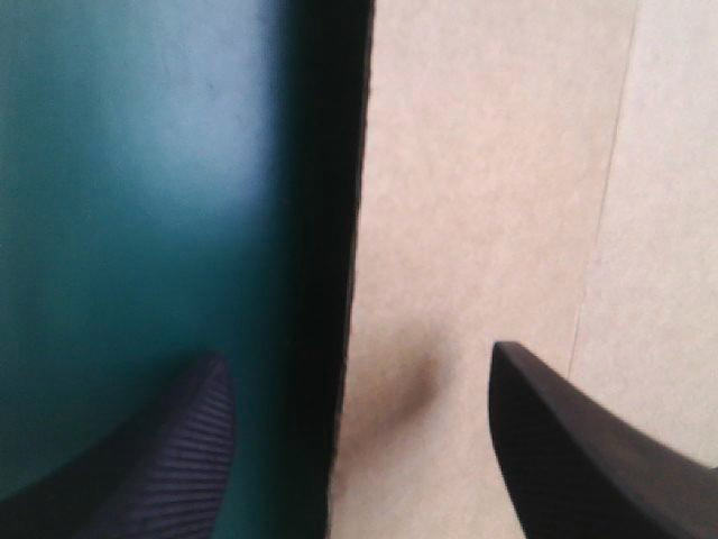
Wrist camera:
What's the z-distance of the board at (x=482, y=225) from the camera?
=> Roughly 13.7 cm
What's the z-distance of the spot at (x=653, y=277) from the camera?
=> Roughly 19.5 cm
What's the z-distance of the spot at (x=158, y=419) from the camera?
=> Roughly 8.8 cm
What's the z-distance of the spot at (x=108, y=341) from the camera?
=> Roughly 12.4 cm
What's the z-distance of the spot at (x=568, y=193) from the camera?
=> Roughly 15.6 cm
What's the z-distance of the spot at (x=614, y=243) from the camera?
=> Roughly 18.3 cm
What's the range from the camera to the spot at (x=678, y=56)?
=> Roughly 17.7 cm
